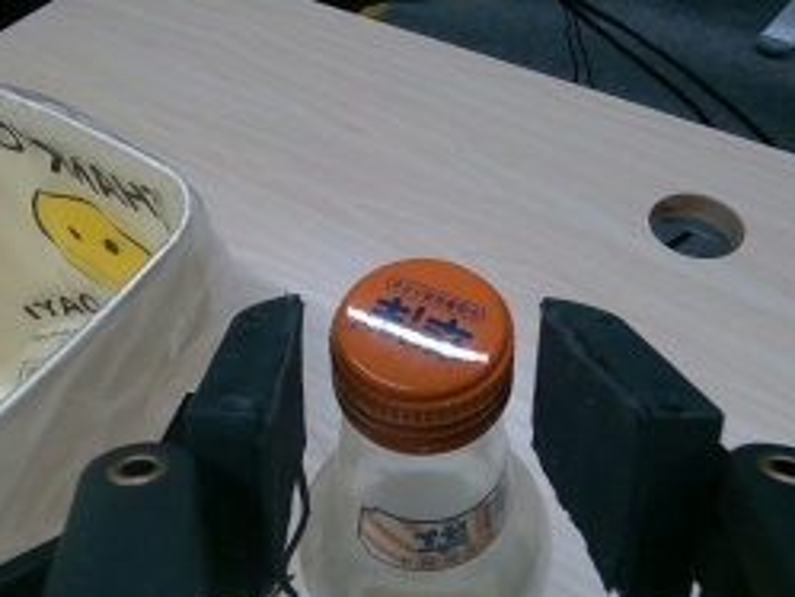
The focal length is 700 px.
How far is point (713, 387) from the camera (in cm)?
32.0
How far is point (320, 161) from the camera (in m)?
0.44
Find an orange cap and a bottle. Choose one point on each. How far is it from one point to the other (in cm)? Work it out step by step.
Orange cap: at (423, 346), depth ≈ 8.8 cm
Bottle: at (423, 550), depth ≈ 11.7 cm
Difference across the image ≈ 3.6 cm
Depth difference = 11.7 − 8.8 = 2.9 cm
Total distance = √(difference across the image² + depth difference²) = √(3.6² + 2.9²) = 4.6 cm
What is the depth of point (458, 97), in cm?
46.8
